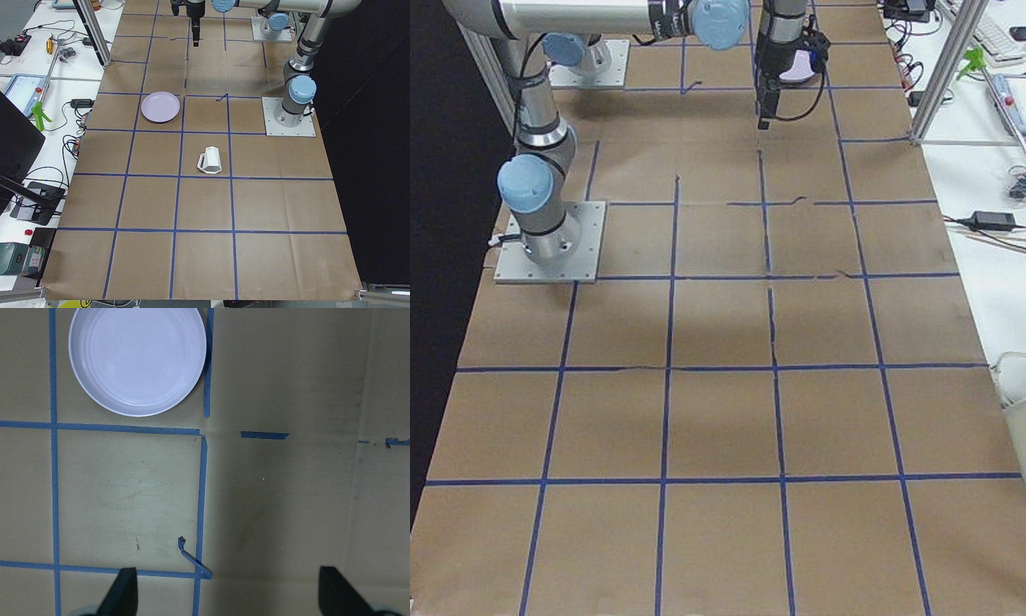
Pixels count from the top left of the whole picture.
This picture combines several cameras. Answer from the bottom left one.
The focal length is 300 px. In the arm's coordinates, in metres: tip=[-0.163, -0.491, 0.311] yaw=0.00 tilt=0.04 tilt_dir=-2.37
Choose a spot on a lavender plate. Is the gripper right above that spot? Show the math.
Lavender plate: pixel (138, 359)
Spot straight below the gripper: (220, 472)
Error right in the image ≈ -0.123 m
Error up in the image ≈ 0.175 m
Image right, in the arm's axes = (cos(yaw), sin(yaw)) = (cos(0.00), sin(0.00)) = (1.000, 0.000)
Image up, in the arm's axes = (-sin(yaw), cos(yaw)) = (0.000, 1.000)
Move = error right × image right + error up × image up = -0.123 × (1.000, 0.000) + 0.175 × (0.000, 1.000) = (-0.123, 0.175) m
New position = tip + move = (-0.163, -0.491) + (-0.123, 0.175) = (-0.286, -0.316) m
Distance to move = √((-0.123)² + 0.175²) = 0.214 m
Lined up (within 0.02 m)? 0.214 ≥ 0.02, so no
